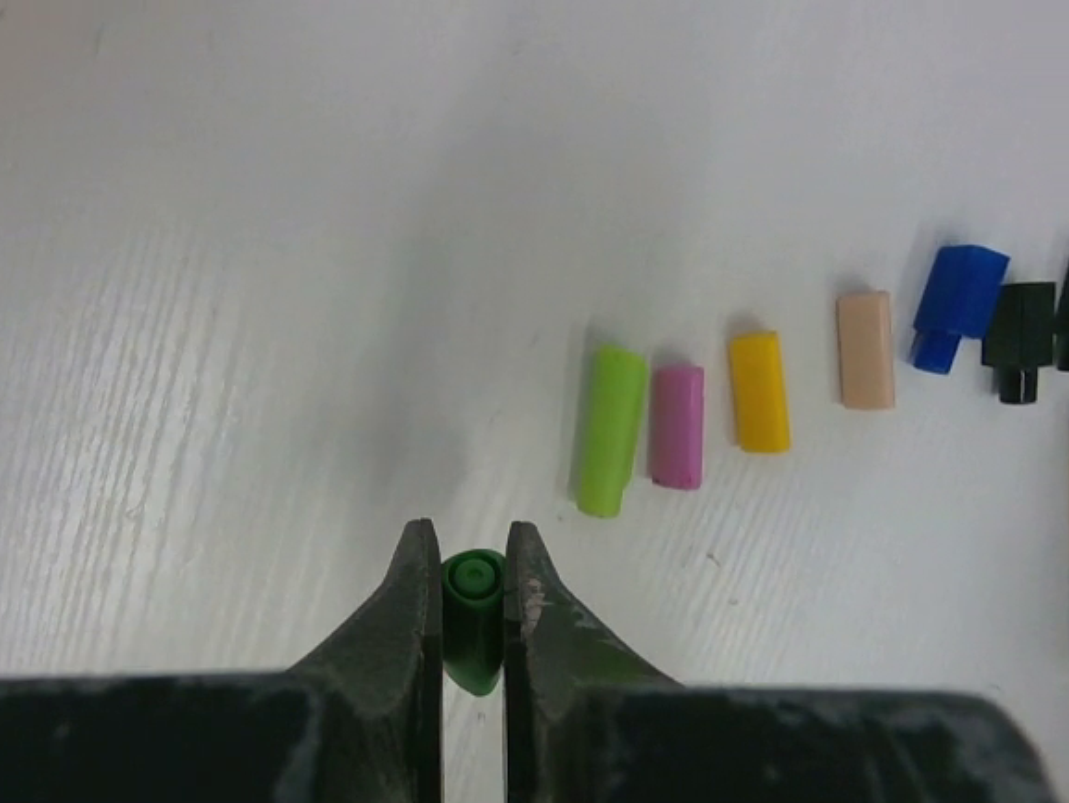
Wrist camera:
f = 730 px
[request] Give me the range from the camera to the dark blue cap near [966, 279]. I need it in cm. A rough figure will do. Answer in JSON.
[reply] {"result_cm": 19}
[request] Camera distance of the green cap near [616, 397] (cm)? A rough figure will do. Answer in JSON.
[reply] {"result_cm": 17}
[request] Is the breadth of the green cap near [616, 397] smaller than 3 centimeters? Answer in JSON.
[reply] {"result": true}
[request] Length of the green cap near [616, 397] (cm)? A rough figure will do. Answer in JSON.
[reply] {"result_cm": 4}
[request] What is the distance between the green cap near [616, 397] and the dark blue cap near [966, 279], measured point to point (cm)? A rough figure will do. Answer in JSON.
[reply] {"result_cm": 10}
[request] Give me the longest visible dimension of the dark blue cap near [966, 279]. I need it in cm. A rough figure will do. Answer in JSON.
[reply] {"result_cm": 3}
